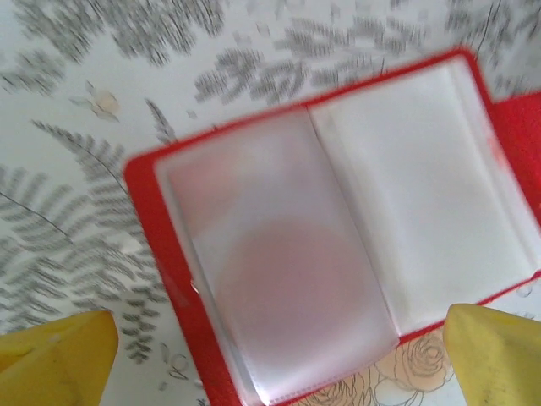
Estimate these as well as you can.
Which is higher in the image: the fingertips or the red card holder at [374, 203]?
the red card holder at [374, 203]
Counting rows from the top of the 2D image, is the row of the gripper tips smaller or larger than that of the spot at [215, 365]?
smaller
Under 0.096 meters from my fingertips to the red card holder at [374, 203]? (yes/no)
yes
